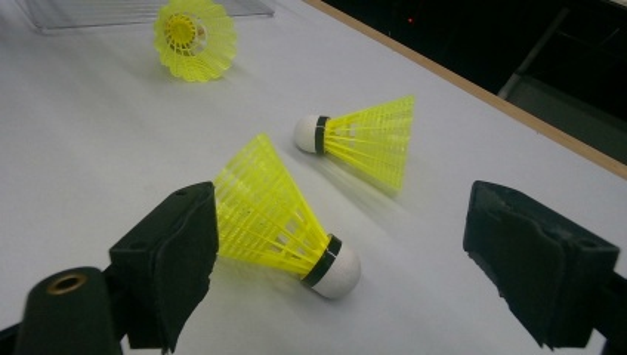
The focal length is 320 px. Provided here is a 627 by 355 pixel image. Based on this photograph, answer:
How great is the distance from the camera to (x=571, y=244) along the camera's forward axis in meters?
0.061

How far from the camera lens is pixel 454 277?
0.616 feet

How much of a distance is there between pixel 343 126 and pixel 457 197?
0.104 metres

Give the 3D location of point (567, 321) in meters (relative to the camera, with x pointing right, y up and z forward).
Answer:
(0.051, -0.029, 0.064)

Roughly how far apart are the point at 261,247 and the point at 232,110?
0.144 m

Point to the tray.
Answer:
[147, 14]

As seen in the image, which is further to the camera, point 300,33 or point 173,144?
point 300,33

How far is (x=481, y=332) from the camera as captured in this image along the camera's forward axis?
0.167 metres

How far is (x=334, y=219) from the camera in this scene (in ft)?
0.650

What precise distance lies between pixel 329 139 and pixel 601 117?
164.8 centimetres

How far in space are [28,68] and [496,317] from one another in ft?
1.140

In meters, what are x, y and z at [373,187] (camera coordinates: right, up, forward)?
(0.043, -0.007, 0.227)

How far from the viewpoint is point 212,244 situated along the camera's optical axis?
0.087 meters

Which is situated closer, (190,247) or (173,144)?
(190,247)

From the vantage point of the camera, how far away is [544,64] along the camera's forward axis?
135.6 centimetres

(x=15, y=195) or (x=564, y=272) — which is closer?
(x=564, y=272)

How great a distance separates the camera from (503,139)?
0.322m

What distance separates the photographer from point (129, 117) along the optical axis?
0.721ft
